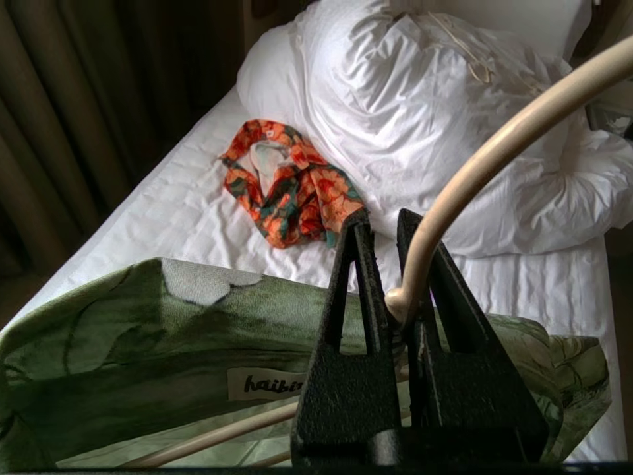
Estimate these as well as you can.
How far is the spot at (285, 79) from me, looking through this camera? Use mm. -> 1143 mm
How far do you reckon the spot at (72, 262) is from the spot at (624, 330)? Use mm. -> 1968 mm
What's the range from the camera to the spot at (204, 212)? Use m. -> 1.053 m
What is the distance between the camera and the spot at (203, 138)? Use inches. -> 48.9 in
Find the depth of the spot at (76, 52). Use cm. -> 153.2 cm
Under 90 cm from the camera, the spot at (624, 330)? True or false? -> False
